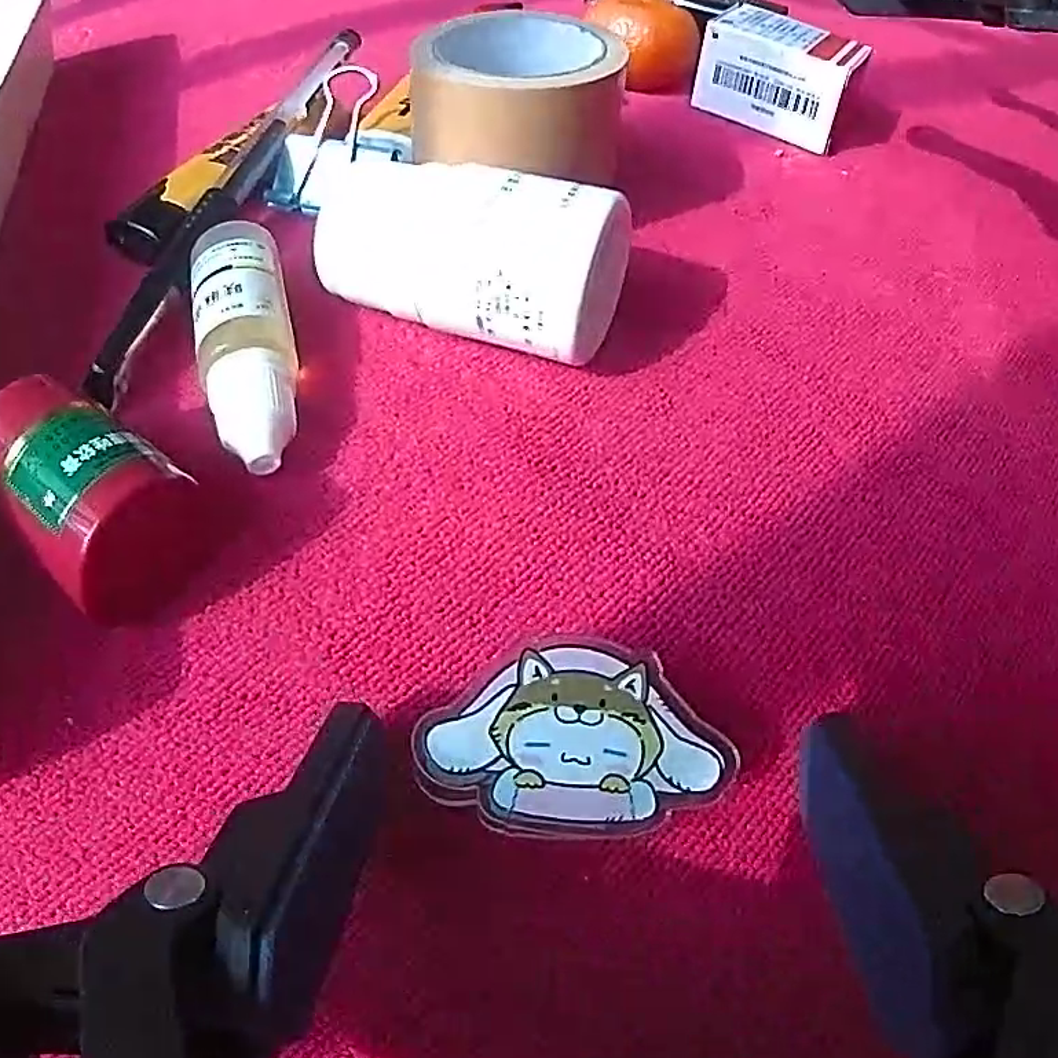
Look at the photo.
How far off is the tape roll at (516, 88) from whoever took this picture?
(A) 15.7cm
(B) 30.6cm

(A)

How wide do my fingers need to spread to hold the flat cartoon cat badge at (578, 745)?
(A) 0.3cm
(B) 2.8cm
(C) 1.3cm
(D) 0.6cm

(B)

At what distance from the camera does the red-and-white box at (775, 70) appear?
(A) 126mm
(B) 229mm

(B)

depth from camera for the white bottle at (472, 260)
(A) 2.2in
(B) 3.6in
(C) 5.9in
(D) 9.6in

(C)

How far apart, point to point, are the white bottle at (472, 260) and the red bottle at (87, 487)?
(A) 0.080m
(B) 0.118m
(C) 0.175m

(A)

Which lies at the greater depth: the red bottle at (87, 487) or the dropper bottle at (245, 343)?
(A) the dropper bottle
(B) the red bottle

(A)

